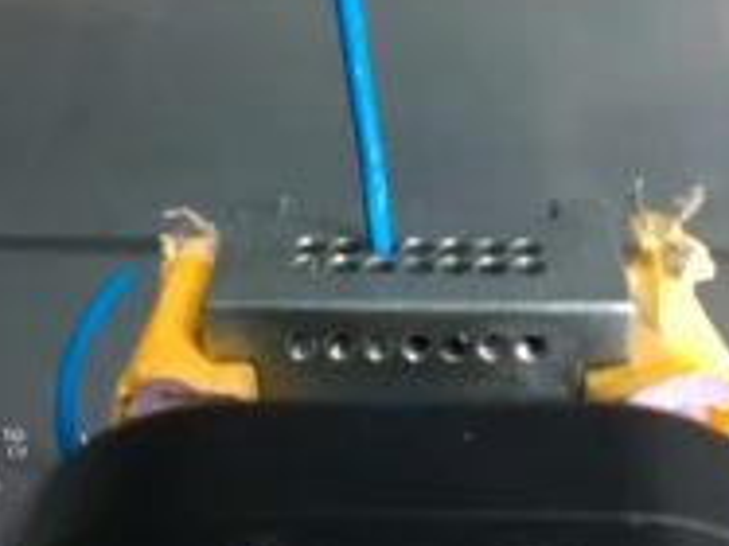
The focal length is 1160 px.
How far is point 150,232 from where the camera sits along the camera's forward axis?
288 mm

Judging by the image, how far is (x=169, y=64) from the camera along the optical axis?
0.895 ft

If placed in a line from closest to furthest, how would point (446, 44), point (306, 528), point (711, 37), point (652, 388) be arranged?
point (306, 528)
point (652, 388)
point (711, 37)
point (446, 44)

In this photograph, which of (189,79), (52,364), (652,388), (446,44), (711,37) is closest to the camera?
(652,388)

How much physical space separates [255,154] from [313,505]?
19.7cm

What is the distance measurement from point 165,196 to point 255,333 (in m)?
0.168

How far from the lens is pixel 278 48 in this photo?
0.855 ft

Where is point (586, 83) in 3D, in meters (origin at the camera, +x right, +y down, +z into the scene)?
(0.045, -0.039, 0.234)

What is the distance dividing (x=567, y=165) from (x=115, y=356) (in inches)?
5.10

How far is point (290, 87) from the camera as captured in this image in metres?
0.262

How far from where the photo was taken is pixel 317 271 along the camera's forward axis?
0.406 feet

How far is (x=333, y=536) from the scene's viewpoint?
0.077m

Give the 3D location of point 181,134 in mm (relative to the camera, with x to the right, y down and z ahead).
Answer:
(-43, -33, 277)

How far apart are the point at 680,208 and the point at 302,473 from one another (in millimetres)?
168

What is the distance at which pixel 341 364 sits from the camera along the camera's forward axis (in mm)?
122

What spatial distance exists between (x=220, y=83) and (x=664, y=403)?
0.174 metres

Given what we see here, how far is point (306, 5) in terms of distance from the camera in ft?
0.837

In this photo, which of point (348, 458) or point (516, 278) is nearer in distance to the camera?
point (348, 458)

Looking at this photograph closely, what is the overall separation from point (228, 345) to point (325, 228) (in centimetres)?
1.8

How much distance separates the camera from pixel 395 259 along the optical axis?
12.4 cm

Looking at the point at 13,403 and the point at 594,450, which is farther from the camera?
the point at 13,403

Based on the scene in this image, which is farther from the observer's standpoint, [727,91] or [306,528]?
[727,91]

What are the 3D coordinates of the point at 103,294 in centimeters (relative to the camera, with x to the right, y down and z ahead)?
(-6.5, 0.5, 29.6)
